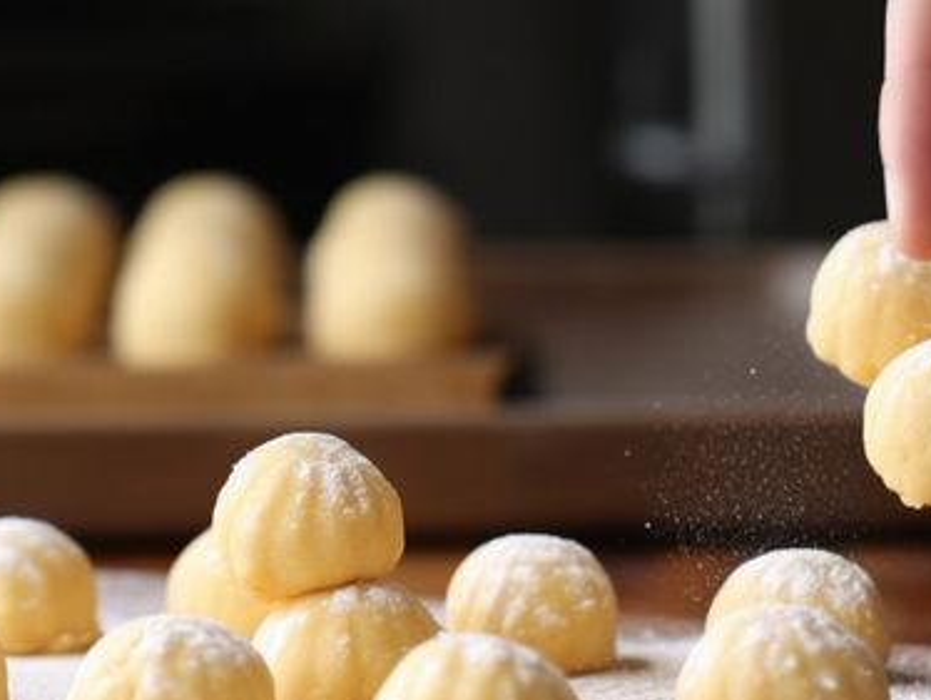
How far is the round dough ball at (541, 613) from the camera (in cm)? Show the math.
Opposite edges: (442, 607), (618, 606)
Real size ≈ 2.9 cm
Size in pixels = √((618 − 442)² + (607 − 606)²) = 176 px
Focal length ≈ 4950 px
Depth = focal length × real size / size in pixels = 4950 × 2.9 / 176 = 81.6 cm
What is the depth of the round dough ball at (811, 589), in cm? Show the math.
Opposite edges: (710, 602), (891, 637)
Real size ≈ 3.0 cm
Size in pixels = √((891 − 710)² + (637 − 602)²) = 184 px
Depth = focal length × real size / size in pixels = 4950 × 3.0 / 184 = 80.7 cm
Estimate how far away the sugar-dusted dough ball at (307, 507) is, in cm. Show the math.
Opposite edges: (211, 520), (405, 521)
Real size ≈ 3.1 cm
Size in pixels = √((405 − 211)² + (521 − 520)²) = 194 px
Depth = focal length × real size / size in pixels = 4950 × 3.1 / 194 = 79.1 cm
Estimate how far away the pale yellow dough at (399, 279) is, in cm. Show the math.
Opposite edges: (389, 172), (389, 363)
Real size ≈ 4.3 cm
Size in pixels = 363 − 172 = 191 px
Depth = focal length × real size / size in pixels = 4950 × 4.3 / 191 = 111.4 cm
